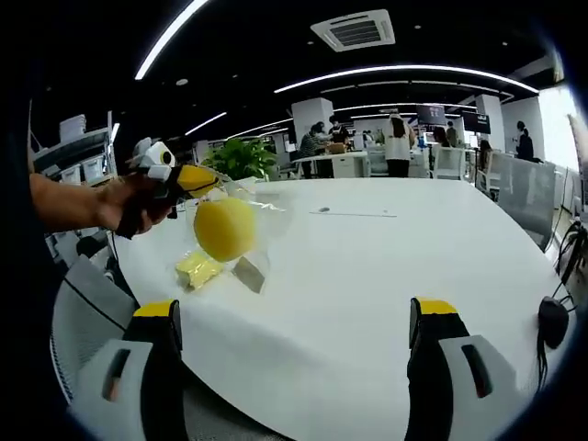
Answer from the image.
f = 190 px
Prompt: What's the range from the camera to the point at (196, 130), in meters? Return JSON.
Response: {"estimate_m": 5.152}

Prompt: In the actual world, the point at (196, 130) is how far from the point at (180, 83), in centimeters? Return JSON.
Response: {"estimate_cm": 293.7}

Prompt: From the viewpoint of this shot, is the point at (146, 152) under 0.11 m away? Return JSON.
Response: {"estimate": false}

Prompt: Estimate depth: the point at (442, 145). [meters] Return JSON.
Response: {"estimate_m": 1.906}

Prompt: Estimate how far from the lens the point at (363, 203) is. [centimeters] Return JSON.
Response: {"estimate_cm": 67.0}

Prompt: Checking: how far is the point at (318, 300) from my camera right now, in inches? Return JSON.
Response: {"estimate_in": 11.2}

